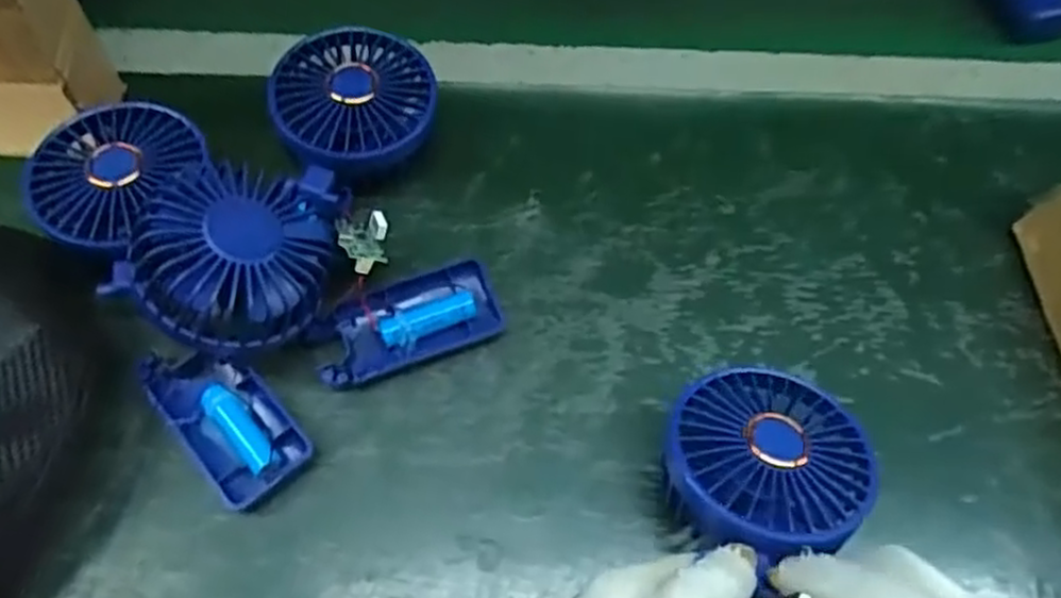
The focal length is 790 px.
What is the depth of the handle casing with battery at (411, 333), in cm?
40.8
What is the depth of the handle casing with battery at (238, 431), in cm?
38.2
